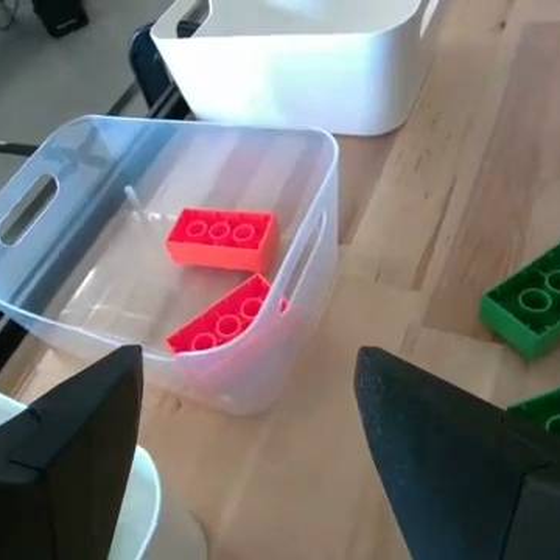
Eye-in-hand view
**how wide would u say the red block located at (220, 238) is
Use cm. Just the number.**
3.7

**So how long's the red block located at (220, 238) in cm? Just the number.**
7.0

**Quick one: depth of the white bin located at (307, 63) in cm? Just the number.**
32.9

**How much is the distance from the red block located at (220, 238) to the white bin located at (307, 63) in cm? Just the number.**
13.3

